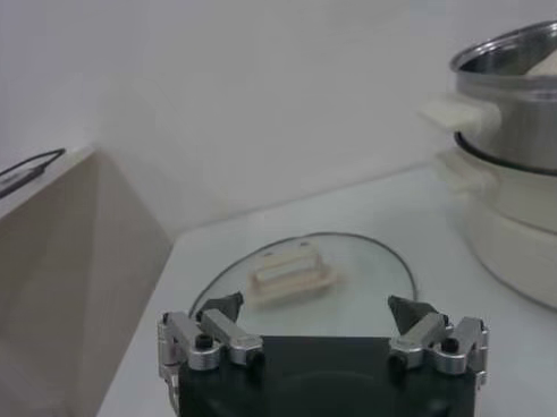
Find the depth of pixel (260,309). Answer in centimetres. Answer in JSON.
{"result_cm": 45.7}
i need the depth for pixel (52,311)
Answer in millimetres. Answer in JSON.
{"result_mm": 822}
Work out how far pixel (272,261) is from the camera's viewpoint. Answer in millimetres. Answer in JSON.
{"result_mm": 441}
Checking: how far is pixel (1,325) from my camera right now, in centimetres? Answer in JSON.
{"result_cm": 84.1}
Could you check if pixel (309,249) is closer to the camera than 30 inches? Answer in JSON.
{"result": true}
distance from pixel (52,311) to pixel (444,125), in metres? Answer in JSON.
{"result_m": 0.858}
